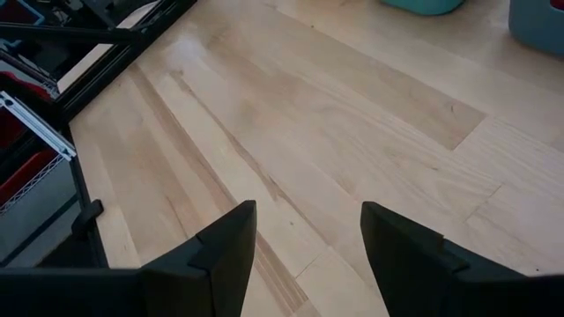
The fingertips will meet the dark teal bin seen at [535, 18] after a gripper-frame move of 0.205 m to the right, 0.085 m up and 0.174 m forward.
